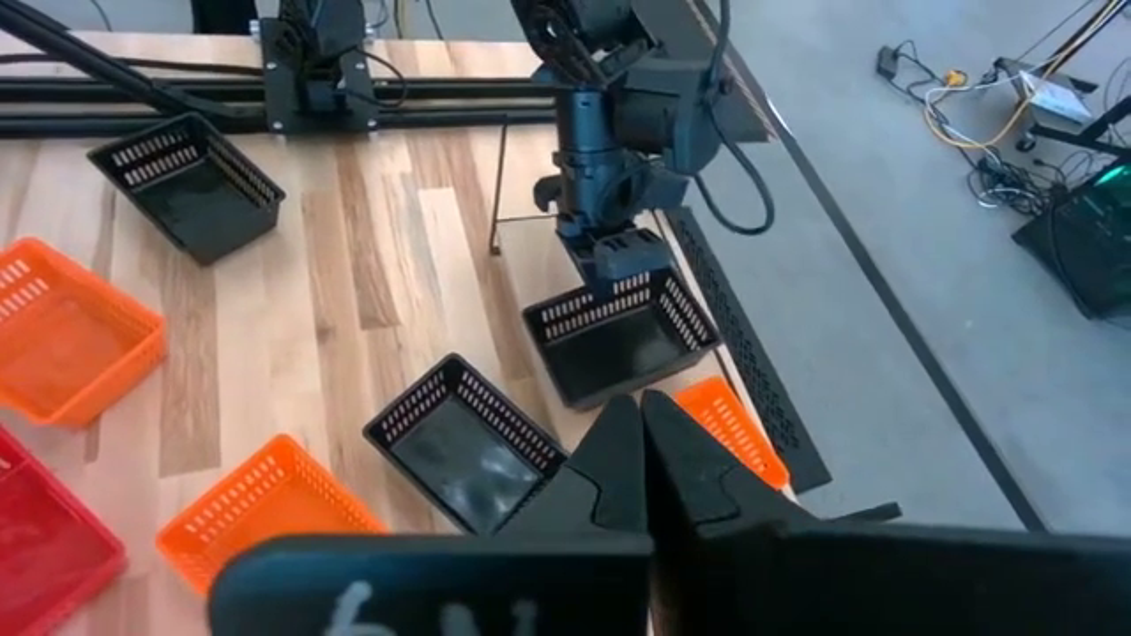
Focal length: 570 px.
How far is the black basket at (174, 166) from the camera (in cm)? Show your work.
Actual size ≈ 11.4 cm
Edge pixels: (151, 220), (228, 143)
Size in pixels = √((228 − 151)² + (220 − 143)²) = 109 px
Depth = focal length × actual size / size in pixels = 570 × 11.4 / 109 = 59.6 cm
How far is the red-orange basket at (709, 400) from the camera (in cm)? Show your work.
Actual size ≈ 11.0 cm
Edge pixels: (694, 386), (787, 470)
Size in pixels = √((787 − 694)² + (470 − 386)²) = 125 px
Depth = focal length × actual size / size in pixels = 570 × 11.0 / 125 = 50.2 cm
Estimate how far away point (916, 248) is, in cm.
222.6
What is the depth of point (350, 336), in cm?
58.5
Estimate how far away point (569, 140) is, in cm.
46.0
